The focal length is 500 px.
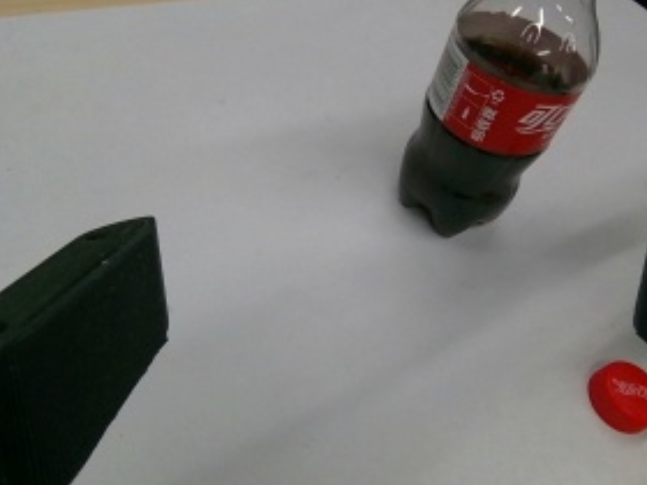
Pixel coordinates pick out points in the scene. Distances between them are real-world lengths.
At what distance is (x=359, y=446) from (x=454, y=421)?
4.2 cm

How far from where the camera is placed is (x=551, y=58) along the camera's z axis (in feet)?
0.600

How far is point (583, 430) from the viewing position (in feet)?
0.695

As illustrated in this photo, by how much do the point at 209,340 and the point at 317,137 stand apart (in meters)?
0.139

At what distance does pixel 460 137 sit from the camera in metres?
0.213

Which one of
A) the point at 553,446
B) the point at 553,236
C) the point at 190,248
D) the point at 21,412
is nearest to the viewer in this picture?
the point at 21,412

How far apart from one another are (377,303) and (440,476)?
0.256 ft

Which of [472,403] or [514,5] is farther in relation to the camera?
[472,403]

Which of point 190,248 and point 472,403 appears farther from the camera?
point 190,248

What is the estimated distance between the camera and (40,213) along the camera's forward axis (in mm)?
238

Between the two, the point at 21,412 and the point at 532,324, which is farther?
the point at 532,324

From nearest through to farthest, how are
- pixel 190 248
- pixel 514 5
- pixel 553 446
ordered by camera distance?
pixel 514 5
pixel 553 446
pixel 190 248

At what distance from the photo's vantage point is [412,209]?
274 mm

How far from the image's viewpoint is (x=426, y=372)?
21.8 cm

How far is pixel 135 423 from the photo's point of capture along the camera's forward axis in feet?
0.626

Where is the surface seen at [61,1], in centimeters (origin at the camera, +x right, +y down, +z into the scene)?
(-18.0, -16.7, 35.8)

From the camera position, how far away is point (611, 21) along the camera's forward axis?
45.9 centimetres

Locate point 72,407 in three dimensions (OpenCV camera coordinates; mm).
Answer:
(-35, 23, 73)

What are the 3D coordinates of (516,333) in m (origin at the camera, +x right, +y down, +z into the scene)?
(0.094, 0.044, 0.236)

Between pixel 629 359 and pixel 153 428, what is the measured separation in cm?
21.8

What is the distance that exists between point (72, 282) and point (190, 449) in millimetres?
134

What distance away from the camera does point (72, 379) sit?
2.88 inches

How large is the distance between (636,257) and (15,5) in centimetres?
42.6
